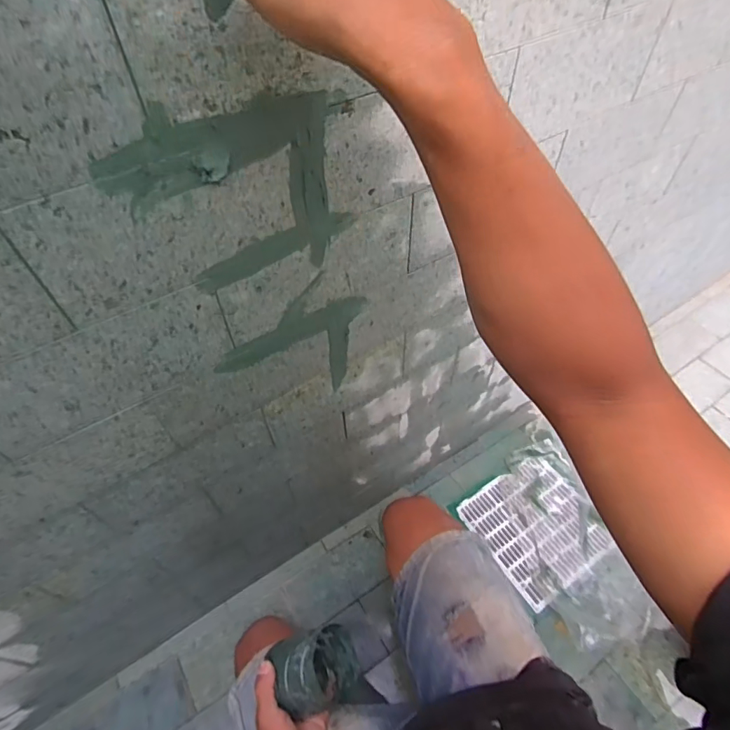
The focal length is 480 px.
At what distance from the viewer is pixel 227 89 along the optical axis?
0.296 metres

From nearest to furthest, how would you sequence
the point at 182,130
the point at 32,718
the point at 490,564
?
the point at 182,130
the point at 490,564
the point at 32,718

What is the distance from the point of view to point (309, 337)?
0.509 meters

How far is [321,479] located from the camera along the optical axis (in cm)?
76.2

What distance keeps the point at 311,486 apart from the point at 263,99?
22.64 inches

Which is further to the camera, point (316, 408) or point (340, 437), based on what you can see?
point (340, 437)

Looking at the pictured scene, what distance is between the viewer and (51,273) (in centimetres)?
31.1

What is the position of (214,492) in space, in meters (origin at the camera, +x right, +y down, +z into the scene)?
(-0.193, 0.163, 0.616)

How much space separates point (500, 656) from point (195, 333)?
1.648 feet

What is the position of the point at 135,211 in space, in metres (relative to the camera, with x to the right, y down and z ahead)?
(-0.150, -0.101, 0.315)

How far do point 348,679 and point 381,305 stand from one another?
0.457 metres

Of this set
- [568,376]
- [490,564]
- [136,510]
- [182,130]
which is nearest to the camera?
[568,376]

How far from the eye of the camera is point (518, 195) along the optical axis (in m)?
0.225

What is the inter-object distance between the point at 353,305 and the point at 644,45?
0.390 metres

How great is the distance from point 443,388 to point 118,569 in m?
0.524

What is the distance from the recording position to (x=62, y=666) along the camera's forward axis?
0.698m

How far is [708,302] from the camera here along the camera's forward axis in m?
1.275

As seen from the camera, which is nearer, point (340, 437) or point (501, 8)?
point (501, 8)

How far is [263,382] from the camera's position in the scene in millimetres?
516

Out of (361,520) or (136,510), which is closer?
(136,510)

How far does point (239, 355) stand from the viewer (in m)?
0.463

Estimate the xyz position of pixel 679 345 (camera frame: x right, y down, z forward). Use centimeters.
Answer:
(73.9, -4.7, 112.8)

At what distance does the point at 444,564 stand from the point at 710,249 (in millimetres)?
956
